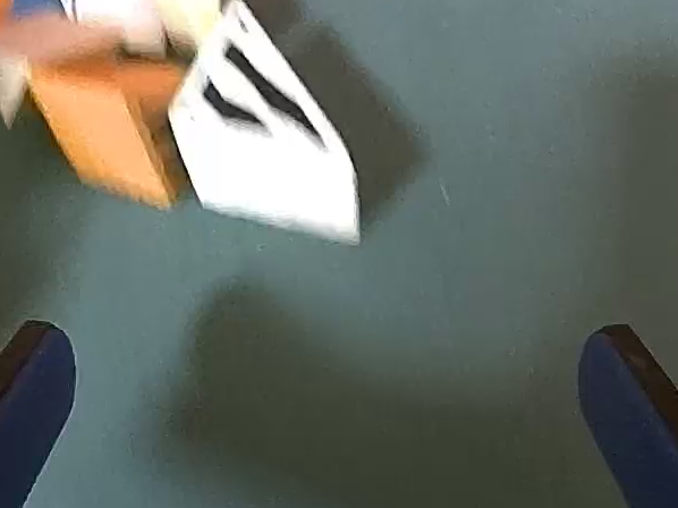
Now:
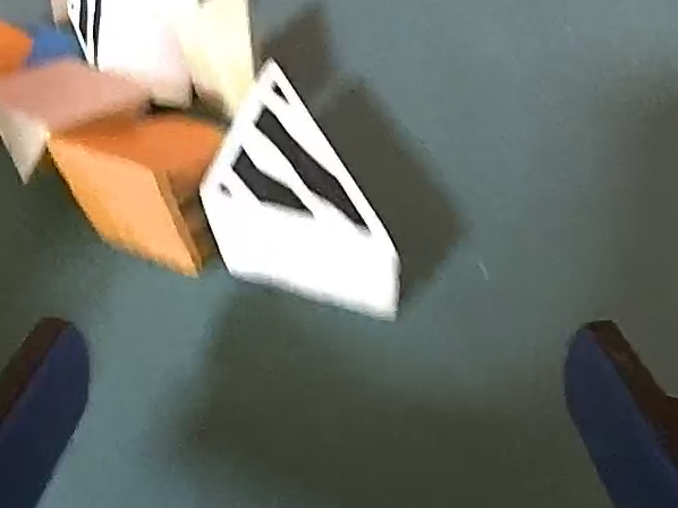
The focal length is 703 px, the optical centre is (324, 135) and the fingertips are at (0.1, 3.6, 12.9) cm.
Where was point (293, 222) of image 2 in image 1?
[258, 142]
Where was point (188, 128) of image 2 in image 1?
[162, 71]
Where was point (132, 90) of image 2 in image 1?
[107, 31]
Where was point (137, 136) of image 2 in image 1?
[112, 74]
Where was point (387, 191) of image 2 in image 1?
[350, 120]
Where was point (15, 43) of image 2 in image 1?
out of view
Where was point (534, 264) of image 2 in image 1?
[500, 196]
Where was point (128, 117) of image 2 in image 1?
[104, 56]
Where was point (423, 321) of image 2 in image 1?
[388, 245]
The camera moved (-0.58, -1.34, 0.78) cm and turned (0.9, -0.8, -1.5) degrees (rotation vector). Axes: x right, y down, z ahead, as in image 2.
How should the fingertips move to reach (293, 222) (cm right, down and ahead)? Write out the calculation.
In image 1: (258, 142)
Lens distortion: small
Without the rotation = (258, 142) rotated by (-0.9, 0.8, 1.5) degrees = (268, 151)
Parallax in y = 151 - 222 = -71 px
Pixels from centre = 151 - 135 = 16 px
Depth = (focal length * move down - pixels from centre * move ahead) / parallax = (703 * (-1.34) - 16 * 0.78) / (-71) = (-942.02 - 12.48) / (-71) = -954.5 / (-71) = 13.4 cm
Right of the camera = (x - centre x) * depth / focal length = (293 - 324) * 13.4 / 703 = -0.6 cm
Down from the camera = (y - centre y) * depth / focal length = (222 - 135) * 13.4 / 703 = 1.7 cm
Offset = (right, down, depth) - fingertips = (-0.6, 1.7, 13.4) - (0.1, 3.6, 12.9) = (-0.7, -1.9, 0.5) cm
Between the fingers? maybe
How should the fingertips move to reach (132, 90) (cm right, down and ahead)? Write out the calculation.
In image 1: (107, 31)
Lens distortion: small
Without the rotation = (107, 31) rotated by (-0.9, 0.8, 1.5) degrees = (121, 37)
Parallax in y = 37 - 90 = -53 px
Pixels from centre = 37 - 135 = -98 px
Depth = (focal length * move down - pixels from centre * move ahead) / parallax = (703 * (-1.34) - (-98) * 0.78) / (-53) = (-942.02 - (-76.44)) / (-53) = -865.58 / (-53) = 16.3 cm
Right of the camera ≈ -4.6 cm
Down from the camera ≈ -1.1 cm
Offset = (right, down, depth) - fingertips = (-4.6, -1.1, 16.3) - (0.1, 3.6, 12.9) = (-4.7, -4.7, 3.4) cm
Between the fingers? no
